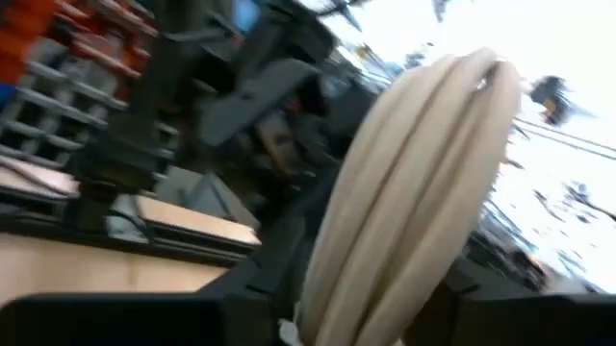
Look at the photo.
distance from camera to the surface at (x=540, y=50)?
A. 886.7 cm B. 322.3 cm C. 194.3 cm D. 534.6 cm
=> B
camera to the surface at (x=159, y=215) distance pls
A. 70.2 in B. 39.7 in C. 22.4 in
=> C
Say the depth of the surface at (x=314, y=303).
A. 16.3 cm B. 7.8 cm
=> B
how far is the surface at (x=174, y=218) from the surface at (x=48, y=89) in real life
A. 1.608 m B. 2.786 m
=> A
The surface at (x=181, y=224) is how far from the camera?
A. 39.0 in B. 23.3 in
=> B
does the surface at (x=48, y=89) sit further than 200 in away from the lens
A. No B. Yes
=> A
